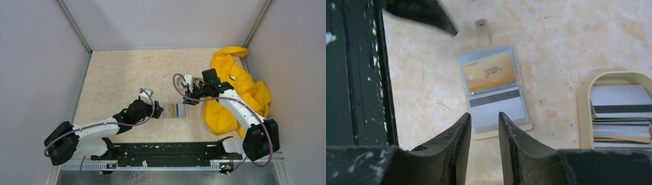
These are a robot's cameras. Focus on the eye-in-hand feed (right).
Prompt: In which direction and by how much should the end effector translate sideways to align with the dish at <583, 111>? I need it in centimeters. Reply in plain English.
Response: The lateral move that lines the hand up with the dish at <583, 111> is 15.1 cm right.

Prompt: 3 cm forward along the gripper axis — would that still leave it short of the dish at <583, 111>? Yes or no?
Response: Yes

